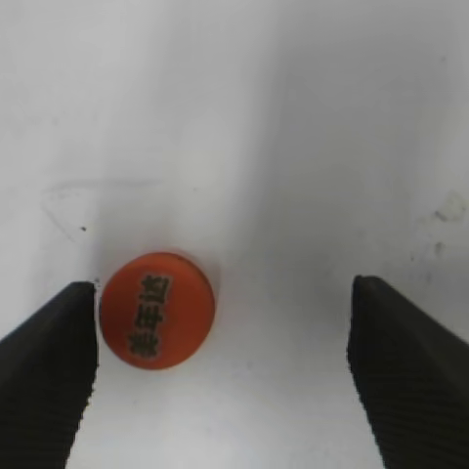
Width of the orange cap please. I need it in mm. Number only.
29
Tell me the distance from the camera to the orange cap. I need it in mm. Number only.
120
